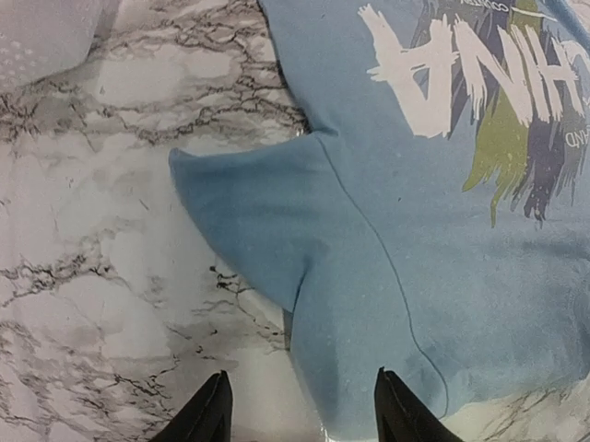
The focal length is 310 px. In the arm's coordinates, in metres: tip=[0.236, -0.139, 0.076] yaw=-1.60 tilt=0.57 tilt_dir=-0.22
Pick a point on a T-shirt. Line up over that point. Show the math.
T-shirt: pixel (415, 276)
Going straight down, the gripper lands at: (288, 341)
Error right in the image ≈ 0.074 m
Error up in the image ≈ 0.033 m
Image right, in the arm's axes = (cos(yaw), sin(yaw)) = (cos(-1.60), sin(-1.60)) = (-0.029, -1.000)
Image up, in the arm's axes = (-sin(yaw), cos(yaw)) = (1.000, -0.029)
Move = error right · image right + error up · image up = 0.074 · (-0.029, -1.000) + 0.033 · (1.000, -0.029) = (0.031, -0.075) m
Target = tip + move = (0.236, -0.139) + (0.031, -0.075) = (0.267, -0.214) m
Distance to move = √(0.031² + (-0.075)²) = 0.081 m
Lined up already (within 0.02 m)? 0.081 ≥ 0.02, so no
